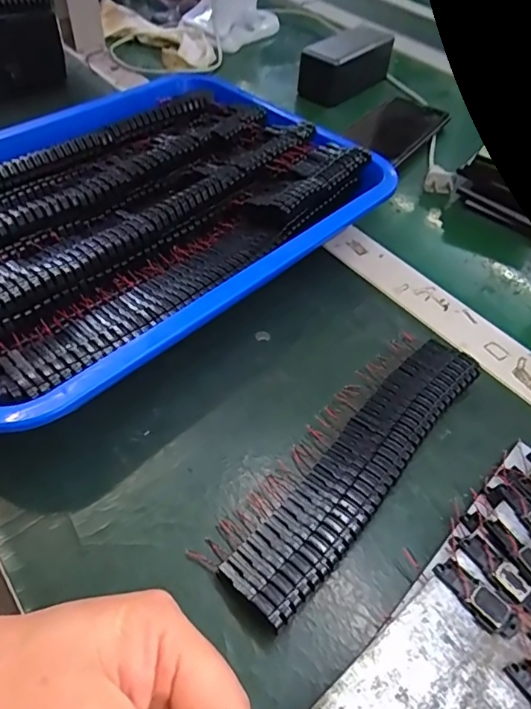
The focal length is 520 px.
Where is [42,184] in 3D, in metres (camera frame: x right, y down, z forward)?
(-0.171, -0.130, 0.396)

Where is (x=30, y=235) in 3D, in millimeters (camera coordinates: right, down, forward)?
(-157, -80, 346)

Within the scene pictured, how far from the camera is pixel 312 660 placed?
0.228 meters

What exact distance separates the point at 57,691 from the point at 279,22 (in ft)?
2.802

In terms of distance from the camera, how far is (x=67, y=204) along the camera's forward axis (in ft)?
1.164

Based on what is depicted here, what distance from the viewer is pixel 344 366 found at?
335 mm

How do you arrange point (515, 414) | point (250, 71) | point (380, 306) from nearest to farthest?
point (515, 414), point (380, 306), point (250, 71)

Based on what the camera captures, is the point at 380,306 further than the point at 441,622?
Yes

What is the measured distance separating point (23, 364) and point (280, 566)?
0.568 ft

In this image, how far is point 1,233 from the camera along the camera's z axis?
33.4 cm

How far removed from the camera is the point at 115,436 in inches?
11.47

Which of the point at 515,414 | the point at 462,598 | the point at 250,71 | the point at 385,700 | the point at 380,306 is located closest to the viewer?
the point at 385,700

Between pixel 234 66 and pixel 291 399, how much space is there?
58.8 cm

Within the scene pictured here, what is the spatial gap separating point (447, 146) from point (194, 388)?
16.46 inches

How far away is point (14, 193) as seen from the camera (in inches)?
15.17

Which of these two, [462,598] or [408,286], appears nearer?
[462,598]

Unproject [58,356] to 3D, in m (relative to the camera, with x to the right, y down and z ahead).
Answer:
(-0.114, 0.001, 0.287)

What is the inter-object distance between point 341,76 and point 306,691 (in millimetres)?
582

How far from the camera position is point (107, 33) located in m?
0.681

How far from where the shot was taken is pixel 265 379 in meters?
0.328

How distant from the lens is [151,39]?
68.9 centimetres

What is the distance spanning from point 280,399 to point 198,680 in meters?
0.173

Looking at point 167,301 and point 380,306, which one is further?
point 380,306
